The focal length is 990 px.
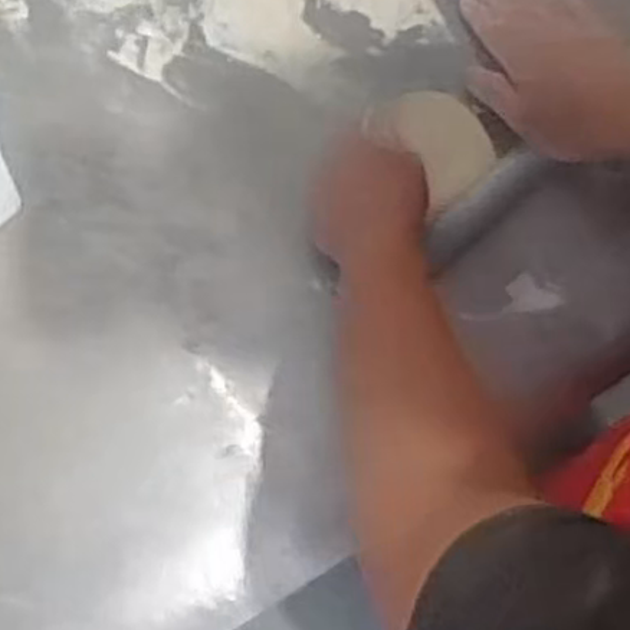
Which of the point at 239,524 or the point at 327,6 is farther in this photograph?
the point at 327,6

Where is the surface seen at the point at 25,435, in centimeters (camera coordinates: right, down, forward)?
(-17.3, 7.0, 61.2)

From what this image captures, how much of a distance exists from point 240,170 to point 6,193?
15.0cm

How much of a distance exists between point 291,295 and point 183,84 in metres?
0.166

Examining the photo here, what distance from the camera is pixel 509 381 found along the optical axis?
0.636 meters

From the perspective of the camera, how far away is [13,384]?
24.23 inches

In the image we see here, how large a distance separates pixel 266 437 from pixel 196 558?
7.9 cm

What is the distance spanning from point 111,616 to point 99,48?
36.1 cm

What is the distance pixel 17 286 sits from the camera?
63.0 centimetres

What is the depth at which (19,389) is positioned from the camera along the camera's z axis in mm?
616

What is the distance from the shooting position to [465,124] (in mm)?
656

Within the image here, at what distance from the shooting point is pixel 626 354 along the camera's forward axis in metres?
0.645

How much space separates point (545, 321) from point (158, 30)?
12.89 inches

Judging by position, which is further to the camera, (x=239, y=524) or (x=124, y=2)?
(x=124, y=2)

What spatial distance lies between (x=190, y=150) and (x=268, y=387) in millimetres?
167

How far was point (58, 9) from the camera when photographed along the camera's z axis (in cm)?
67.5

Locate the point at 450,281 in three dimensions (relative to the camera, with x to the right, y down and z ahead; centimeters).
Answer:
(8.7, -2.2, 63.4)

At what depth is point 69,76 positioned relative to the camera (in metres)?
0.665

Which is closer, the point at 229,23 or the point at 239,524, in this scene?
the point at 239,524

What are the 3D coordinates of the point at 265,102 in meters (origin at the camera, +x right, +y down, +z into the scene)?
(-0.034, -0.145, 0.666)

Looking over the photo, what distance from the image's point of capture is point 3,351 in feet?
2.033
